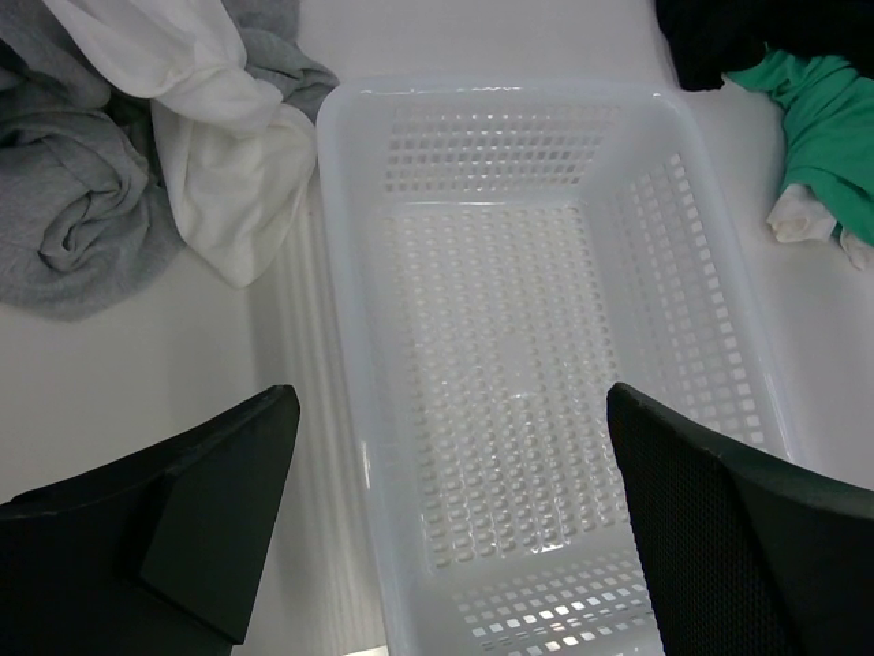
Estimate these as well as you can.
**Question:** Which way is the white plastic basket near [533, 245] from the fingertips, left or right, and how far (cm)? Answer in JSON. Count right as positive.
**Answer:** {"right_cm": 6.9}

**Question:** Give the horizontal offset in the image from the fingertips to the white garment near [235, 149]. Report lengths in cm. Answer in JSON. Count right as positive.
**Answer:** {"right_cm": -14.0}

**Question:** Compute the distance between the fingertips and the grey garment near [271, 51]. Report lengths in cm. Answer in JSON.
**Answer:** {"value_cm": 33.5}

